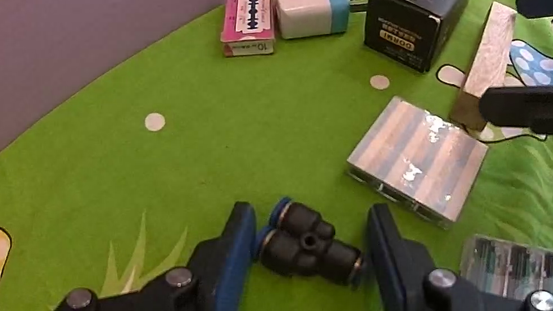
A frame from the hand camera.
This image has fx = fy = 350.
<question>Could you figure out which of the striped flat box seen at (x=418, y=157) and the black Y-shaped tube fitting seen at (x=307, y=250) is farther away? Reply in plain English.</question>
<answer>Of the striped flat box seen at (x=418, y=157) and the black Y-shaped tube fitting seen at (x=307, y=250), the camera is farther from the striped flat box.</answer>
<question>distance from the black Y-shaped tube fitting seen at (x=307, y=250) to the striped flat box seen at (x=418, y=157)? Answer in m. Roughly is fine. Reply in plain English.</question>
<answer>The Euclidean distance from the black Y-shaped tube fitting seen at (x=307, y=250) to the striped flat box seen at (x=418, y=157) measures 0.06 m.</answer>
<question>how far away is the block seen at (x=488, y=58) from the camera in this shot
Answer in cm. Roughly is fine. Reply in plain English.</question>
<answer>Relative to the camera, the block seen at (x=488, y=58) sits at a depth of 16 cm.</answer>
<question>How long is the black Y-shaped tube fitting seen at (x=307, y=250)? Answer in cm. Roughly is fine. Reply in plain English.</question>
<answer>In the real world, the longest dimension of the black Y-shaped tube fitting seen at (x=307, y=250) is about 3 cm.</answer>
